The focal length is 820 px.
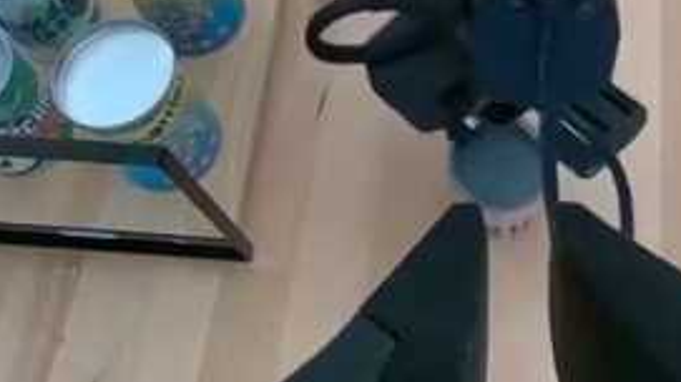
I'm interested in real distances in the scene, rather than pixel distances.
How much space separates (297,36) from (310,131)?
0.263ft

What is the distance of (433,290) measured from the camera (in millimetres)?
77

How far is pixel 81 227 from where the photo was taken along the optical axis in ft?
1.759

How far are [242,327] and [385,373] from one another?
1.602ft

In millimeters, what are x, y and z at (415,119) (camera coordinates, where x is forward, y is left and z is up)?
(392, -37, 35)

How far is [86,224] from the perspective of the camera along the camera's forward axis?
535 mm

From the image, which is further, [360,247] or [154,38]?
[360,247]

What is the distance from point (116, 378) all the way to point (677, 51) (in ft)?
1.448

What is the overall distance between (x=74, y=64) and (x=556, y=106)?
0.275 meters

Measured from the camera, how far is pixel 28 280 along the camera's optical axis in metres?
0.576

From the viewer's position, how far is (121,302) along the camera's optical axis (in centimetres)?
56.0

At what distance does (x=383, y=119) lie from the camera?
1.898 ft

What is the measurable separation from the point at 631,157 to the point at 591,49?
26.2 centimetres

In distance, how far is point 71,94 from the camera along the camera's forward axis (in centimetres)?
45.6

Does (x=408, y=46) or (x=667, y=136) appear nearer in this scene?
(x=408, y=46)

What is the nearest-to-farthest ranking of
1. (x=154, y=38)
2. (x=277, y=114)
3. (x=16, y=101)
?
1. (x=154, y=38)
2. (x=16, y=101)
3. (x=277, y=114)

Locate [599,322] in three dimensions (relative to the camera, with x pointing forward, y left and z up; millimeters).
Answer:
(81, -26, -13)

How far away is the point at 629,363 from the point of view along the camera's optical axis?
72 millimetres

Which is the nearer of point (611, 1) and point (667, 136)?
point (611, 1)

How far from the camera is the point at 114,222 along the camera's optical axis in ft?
1.747

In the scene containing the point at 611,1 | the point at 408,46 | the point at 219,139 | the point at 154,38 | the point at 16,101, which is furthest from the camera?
the point at 219,139

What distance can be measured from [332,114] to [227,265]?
12.7 cm

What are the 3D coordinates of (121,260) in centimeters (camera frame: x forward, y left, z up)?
(57.1, 14.4, -4.4)
